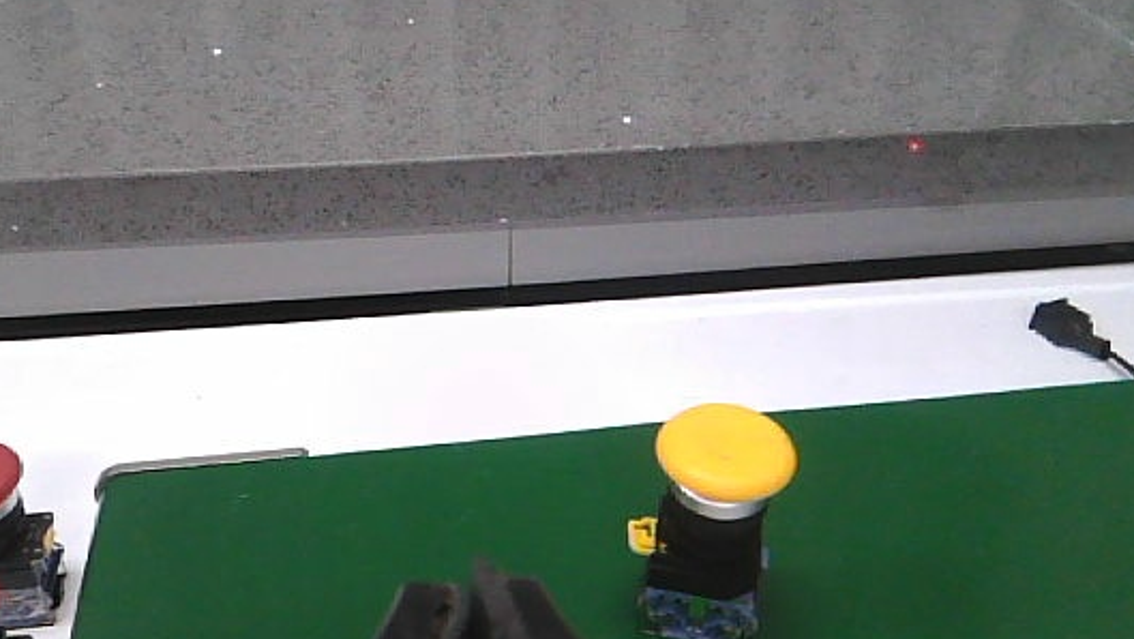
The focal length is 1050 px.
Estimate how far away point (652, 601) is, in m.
0.331
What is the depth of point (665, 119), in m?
0.557
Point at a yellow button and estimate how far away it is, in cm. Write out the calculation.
Pixel: (725, 453)
Edge pixels: (657, 453), (796, 453)
Size in the image = 796 - 657 = 139 px
True size ~ 4.0 cm
Distance from the camera = focal length * true size / size in the image = 1050 * 4.0 / 139 = 30.2 cm
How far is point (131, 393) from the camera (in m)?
0.542
